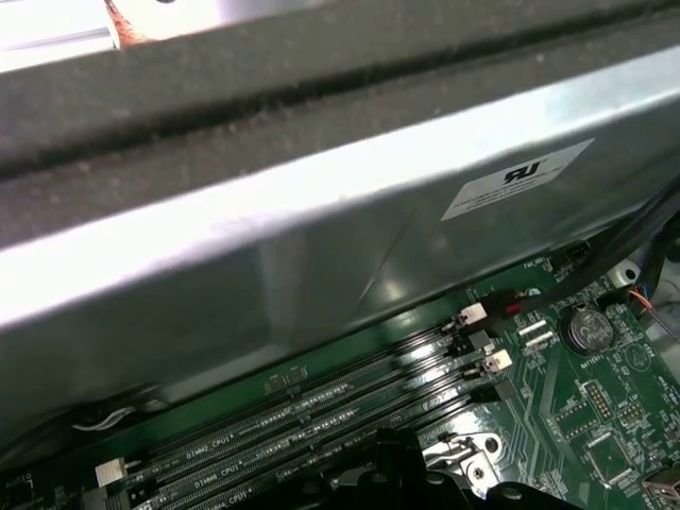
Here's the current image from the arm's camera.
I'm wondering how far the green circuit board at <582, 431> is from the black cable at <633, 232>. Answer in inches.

3.8 in

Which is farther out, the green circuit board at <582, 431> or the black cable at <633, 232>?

the green circuit board

